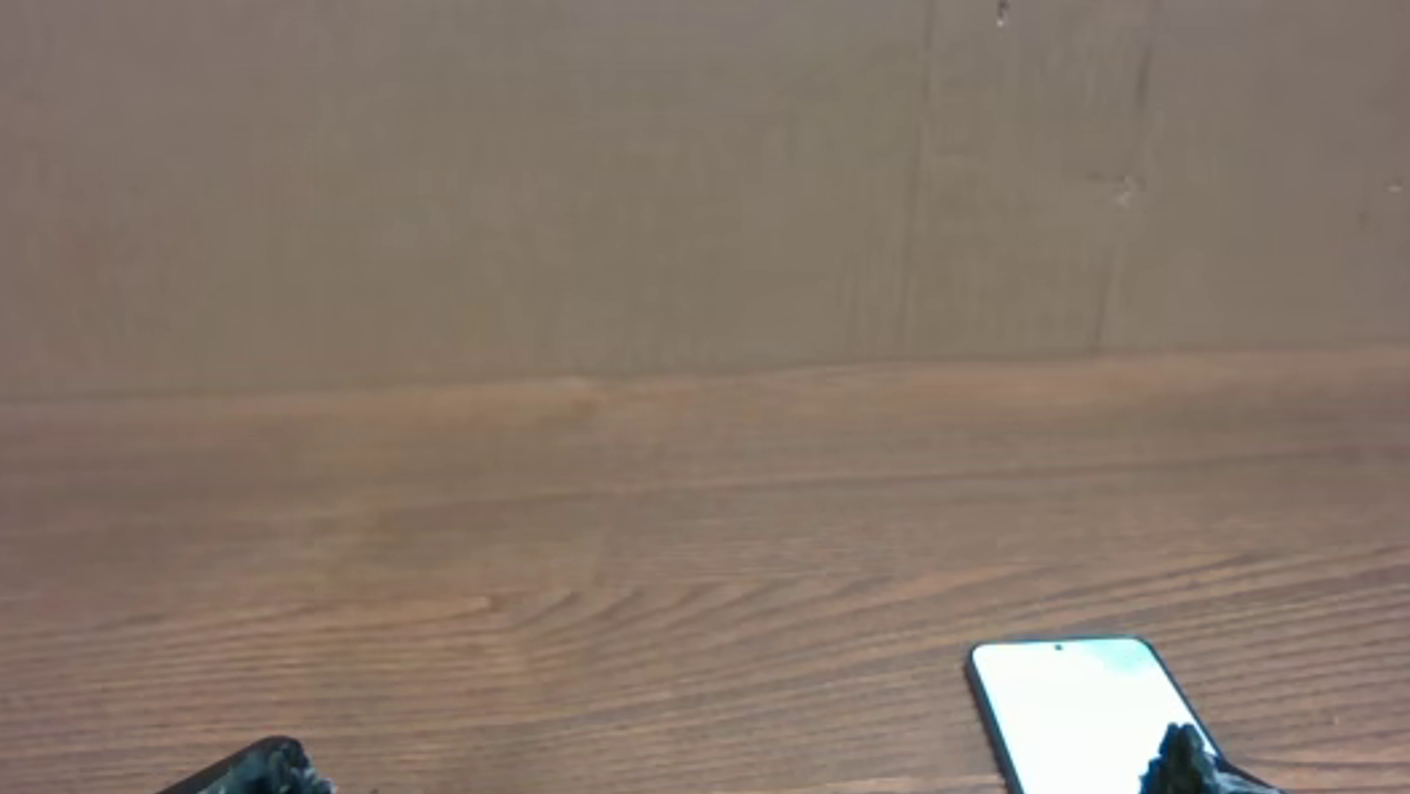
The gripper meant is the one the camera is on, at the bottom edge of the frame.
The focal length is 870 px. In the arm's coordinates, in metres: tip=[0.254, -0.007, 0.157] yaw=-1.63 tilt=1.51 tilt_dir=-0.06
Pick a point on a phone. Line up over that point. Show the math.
Phone: pixel (1091, 774)
Going straight down, the gripper lands: below the picture
Error right in the picture ~ 0.122 m
Error up in the picture ~ 0.142 m
Picture right, in the arm's axes = (cos(yaw), sin(yaw)) = (cos(-1.63), sin(-1.63)) = (-0.059, -0.998)
Picture up, in the arm's axes = (-sin(yaw), cos(yaw)) = (0.998, -0.059)
Move = error right * picture right + error up * picture up = 0.122 * (-0.059, -0.998) + 0.142 * (0.998, -0.059) = (0.135, -0.130) m
New position = tip + move = (0.254, -0.007) + (0.135, -0.130) = (0.389, -0.137) m
Length of the move = sqrt(0.135**2 + (-0.130)**2) = 0.187 m
Lined up before moving (within 0.02 m)? 0.187 >= 0.02, so no
